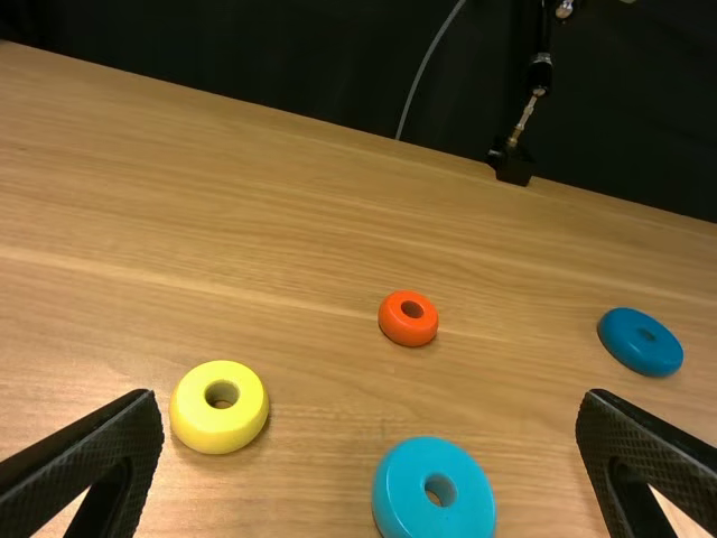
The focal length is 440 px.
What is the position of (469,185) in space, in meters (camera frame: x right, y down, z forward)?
(0.136, -0.103, 0.555)

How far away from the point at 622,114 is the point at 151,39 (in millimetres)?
710

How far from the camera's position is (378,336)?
308 millimetres

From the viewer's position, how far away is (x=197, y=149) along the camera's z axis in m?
0.441

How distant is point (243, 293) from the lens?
30.6 cm

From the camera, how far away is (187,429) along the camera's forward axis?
20.4 centimetres

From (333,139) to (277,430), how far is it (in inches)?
15.85

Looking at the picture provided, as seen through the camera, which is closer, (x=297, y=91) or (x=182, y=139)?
(x=182, y=139)

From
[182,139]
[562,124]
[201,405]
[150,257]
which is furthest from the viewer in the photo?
[562,124]

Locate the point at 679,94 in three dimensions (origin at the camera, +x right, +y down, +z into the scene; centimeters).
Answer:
(48.4, -26.3, 66.2)

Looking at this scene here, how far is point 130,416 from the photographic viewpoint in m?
0.073

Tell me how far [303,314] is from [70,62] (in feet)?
1.544

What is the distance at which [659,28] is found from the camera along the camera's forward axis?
2.013 feet

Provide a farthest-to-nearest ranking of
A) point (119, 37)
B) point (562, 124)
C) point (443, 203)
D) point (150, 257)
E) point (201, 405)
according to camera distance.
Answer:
1. point (562, 124)
2. point (119, 37)
3. point (443, 203)
4. point (150, 257)
5. point (201, 405)

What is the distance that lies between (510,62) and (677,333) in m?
0.418

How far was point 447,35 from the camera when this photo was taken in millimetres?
602

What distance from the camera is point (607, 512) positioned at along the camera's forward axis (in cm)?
7.2

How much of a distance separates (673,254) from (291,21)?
23.29 inches

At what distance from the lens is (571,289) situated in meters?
0.427

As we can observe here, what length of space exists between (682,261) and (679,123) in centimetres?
27.7

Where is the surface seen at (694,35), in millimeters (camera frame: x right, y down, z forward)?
(471, -329, 618)

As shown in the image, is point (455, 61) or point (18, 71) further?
point (455, 61)

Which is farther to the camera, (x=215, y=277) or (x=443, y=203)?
(x=443, y=203)
